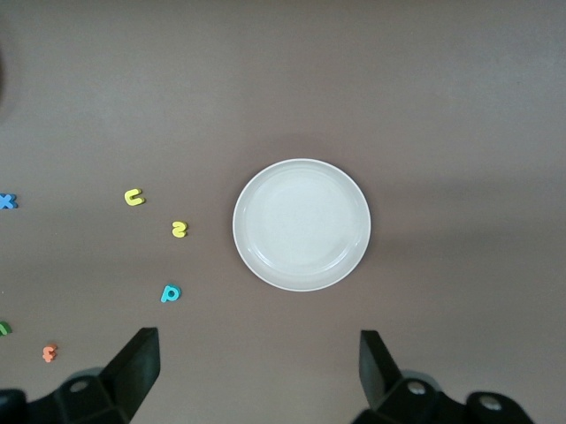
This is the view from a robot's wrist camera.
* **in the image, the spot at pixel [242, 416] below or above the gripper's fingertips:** below
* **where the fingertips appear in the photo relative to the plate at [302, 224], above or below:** below
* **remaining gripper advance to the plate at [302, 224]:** 35.0 centimeters
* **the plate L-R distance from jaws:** right: 3.9 centimeters
